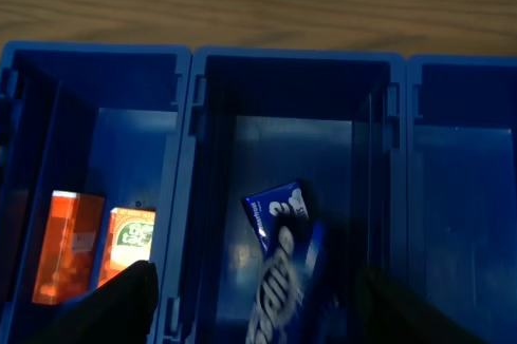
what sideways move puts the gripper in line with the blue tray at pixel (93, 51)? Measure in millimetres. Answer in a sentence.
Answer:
Laterally, the blue tray at pixel (93, 51) lies away from the gripper tips by 87 millimetres left.
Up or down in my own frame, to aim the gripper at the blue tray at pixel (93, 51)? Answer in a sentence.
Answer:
To aim directly at the blue tray at pixel (93, 51), the end effector must shift, in its own frame, up.
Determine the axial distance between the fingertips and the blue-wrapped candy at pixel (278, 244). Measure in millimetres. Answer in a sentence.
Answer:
Ignoring sideways offset, the blue-wrapped candy at pixel (278, 244) is ahead of the fingertips along the tool axis by 66 millimetres.
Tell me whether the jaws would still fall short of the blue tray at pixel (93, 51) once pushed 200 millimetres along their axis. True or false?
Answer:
False.
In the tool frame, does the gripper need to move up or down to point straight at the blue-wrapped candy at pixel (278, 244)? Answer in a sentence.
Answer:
In the gripper's own frame, the vertical direction toward the blue-wrapped candy at pixel (278, 244) is down.
